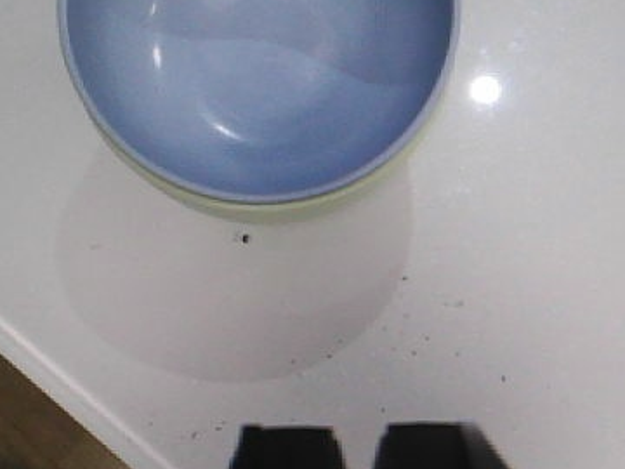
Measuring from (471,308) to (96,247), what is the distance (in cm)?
14.9

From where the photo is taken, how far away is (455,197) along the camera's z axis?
34.6cm

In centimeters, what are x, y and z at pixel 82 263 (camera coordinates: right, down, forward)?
(-9.0, 1.1, 34.0)

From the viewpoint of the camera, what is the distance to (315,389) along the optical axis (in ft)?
1.043

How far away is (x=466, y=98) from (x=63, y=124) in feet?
0.557

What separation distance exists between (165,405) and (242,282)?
0.180 ft

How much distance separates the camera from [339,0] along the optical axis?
34.4 cm

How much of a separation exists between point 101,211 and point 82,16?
8.1 cm

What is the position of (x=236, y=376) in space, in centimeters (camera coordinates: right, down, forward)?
(-2.8, 5.3, 32.1)

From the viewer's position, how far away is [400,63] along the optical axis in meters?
0.324

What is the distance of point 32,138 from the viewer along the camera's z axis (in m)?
0.361

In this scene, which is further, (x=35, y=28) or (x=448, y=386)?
(x=35, y=28)

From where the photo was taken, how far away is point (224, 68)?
0.345 meters

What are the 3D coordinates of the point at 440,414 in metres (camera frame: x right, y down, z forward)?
(0.047, 0.066, 0.313)

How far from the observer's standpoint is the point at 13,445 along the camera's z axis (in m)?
1.056

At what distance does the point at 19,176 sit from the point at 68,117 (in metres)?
0.032

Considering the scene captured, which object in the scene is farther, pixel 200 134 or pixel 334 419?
pixel 200 134

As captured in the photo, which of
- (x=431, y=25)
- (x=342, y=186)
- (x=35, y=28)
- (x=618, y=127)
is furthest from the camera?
(x=35, y=28)

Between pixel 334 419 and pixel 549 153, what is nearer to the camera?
pixel 334 419

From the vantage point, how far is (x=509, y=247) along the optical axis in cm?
33.7

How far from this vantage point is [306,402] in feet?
1.038

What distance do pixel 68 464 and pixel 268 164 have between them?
2.701 ft

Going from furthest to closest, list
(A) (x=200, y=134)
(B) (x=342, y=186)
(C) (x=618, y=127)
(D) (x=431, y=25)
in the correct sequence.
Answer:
1. (C) (x=618, y=127)
2. (A) (x=200, y=134)
3. (D) (x=431, y=25)
4. (B) (x=342, y=186)
